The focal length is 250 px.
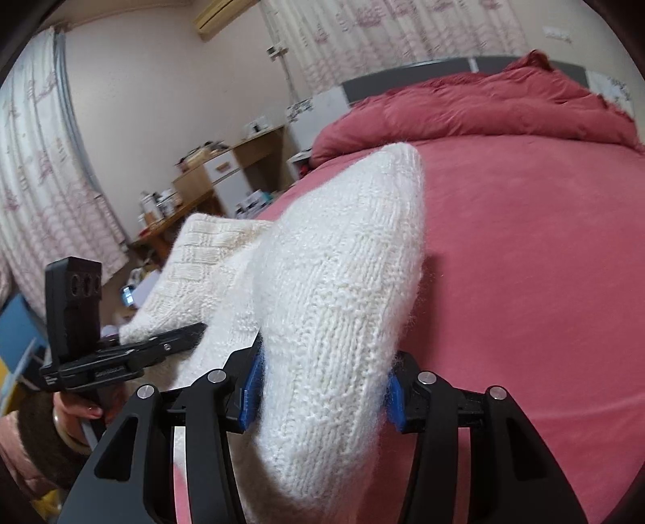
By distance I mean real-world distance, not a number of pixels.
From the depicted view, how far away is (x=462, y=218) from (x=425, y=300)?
0.175 metres

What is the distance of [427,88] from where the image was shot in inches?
40.91

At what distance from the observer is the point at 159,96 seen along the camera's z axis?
1.366 m

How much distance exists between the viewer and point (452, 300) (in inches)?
8.81

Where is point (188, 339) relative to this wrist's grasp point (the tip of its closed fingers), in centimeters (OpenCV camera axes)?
(-10.7, 1.8, 4.1)

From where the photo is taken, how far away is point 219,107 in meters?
1.862

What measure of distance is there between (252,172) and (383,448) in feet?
7.761

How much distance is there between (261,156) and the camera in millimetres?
1982

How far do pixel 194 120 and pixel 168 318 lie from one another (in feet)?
7.447

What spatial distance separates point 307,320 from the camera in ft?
0.260

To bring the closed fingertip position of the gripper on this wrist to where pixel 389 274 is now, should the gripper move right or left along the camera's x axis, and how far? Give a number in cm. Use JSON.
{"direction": "right", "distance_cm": 2.3}

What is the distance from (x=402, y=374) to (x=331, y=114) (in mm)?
1939

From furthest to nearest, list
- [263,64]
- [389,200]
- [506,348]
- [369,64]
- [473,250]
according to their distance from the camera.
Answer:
[263,64] > [369,64] > [473,250] > [506,348] > [389,200]

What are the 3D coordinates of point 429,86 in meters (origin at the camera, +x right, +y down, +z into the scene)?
(0.630, -1.099, 1.081)

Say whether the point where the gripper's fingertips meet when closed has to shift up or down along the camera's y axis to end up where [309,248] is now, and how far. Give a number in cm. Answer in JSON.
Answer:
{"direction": "up", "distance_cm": 4.5}

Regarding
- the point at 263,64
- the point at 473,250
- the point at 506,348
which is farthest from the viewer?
the point at 263,64

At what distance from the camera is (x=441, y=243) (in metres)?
0.298

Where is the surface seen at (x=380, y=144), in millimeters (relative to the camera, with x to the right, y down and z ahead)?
(232, -511, 902)

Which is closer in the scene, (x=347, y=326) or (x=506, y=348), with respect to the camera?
(x=347, y=326)

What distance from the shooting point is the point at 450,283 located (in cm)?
24.1

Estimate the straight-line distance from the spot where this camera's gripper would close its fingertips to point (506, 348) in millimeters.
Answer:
158

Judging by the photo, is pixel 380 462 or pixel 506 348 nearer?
pixel 380 462

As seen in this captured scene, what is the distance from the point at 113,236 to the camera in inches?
46.39

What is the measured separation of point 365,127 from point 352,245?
39.75 inches

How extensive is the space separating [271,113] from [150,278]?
1726 mm

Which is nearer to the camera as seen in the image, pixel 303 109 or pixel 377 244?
pixel 377 244

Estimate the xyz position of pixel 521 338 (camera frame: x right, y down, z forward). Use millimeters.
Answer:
(171, 58, 159)
